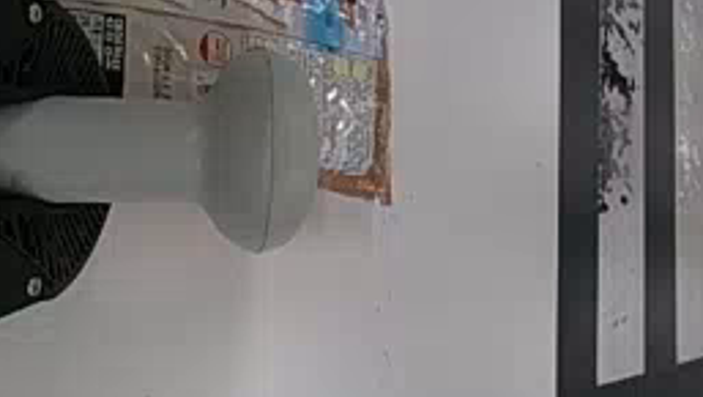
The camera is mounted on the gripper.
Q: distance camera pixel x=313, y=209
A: roughly 35.3 centimeters
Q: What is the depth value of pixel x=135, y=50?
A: roughly 22.1 centimeters
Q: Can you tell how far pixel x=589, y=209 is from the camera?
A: roughly 223.7 centimeters
